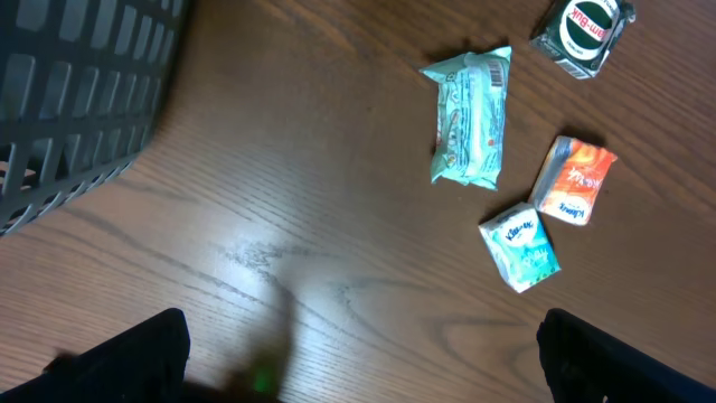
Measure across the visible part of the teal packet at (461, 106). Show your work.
Physical size ≈ 10.7 cm
Endpoints: (455, 180), (467, 53)
Size in pixels = √((467 - 455)² + (180 - 53)²) = 128 px
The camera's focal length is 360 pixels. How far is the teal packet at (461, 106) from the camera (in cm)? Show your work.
Depth = focal length · physical size / size in pixels = 360 · 10.7 / 128 = 30.1 cm
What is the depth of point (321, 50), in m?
0.319
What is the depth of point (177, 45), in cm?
29.1
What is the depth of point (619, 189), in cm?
37.0
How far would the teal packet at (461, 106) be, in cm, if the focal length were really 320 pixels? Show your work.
Depth = focal length · physical size / size in pixels = 320 · 10.7 / 128 = 26.8 cm
